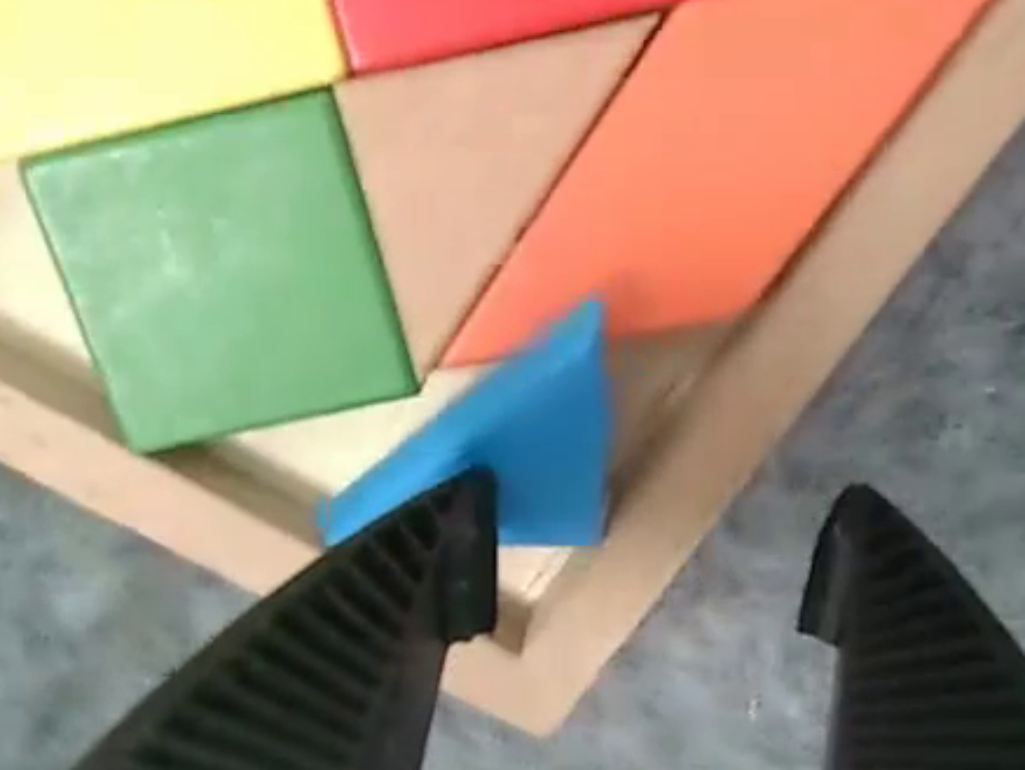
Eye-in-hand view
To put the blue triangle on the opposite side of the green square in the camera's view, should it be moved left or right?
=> Left.
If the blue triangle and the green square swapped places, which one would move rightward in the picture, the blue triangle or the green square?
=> The green square.
